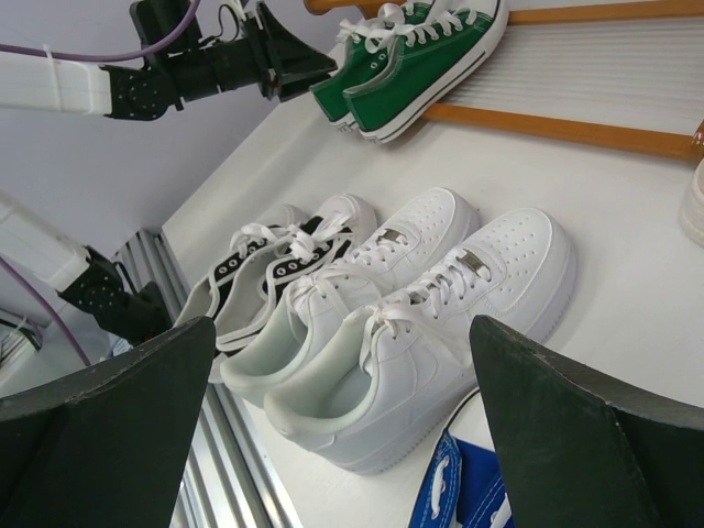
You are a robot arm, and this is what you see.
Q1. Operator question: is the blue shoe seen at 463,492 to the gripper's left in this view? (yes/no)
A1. no

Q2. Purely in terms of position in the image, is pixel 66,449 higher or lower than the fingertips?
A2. lower

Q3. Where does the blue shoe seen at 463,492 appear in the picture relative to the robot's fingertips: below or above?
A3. below

